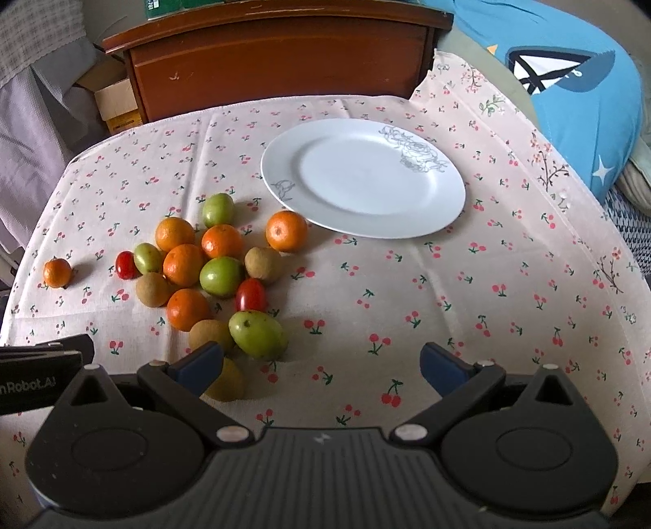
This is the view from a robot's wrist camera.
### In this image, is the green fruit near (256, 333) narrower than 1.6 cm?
no

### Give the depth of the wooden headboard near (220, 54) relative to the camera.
Roughly 31.9 cm.

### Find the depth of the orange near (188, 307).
Close to 18.6 cm.

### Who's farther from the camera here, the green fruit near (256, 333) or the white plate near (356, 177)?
The white plate sits farther back.

